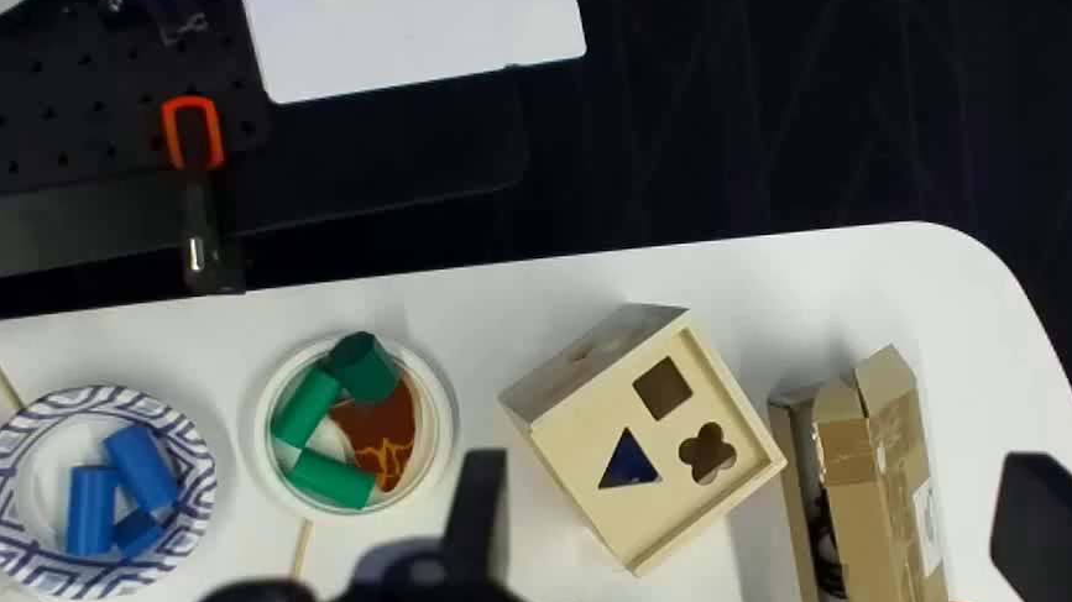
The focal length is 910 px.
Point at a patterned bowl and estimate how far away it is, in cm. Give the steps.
Position in the image: (47, 441)
Opposite edges: (92, 386), (92, 597)
Size in the image = 597 - 386 = 211 px
Actual size ≈ 15.1 cm
Distance from the camera = focal length × actual size / size in the image = 910 × 15.1 / 211 = 65.1 cm
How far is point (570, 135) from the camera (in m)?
1.47
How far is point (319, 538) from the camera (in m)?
0.73
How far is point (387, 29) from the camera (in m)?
0.57
